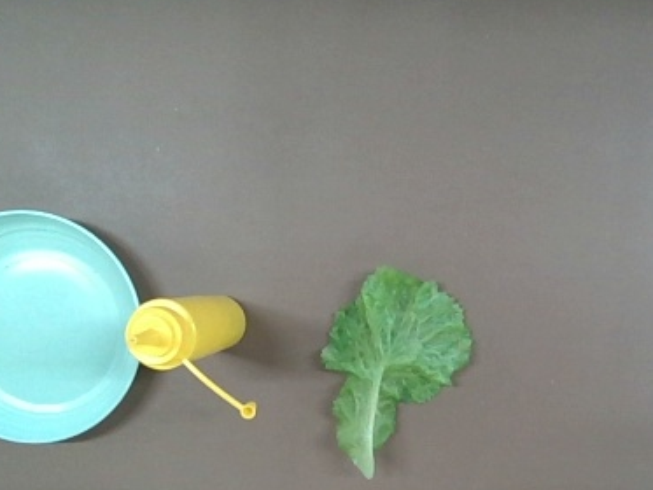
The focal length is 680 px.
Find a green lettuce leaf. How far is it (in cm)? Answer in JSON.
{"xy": [401, 342], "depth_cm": 57.2}
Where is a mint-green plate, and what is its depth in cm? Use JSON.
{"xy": [23, 301], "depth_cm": 58.7}
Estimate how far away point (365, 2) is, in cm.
56.2
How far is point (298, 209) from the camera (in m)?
0.58
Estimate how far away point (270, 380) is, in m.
0.59
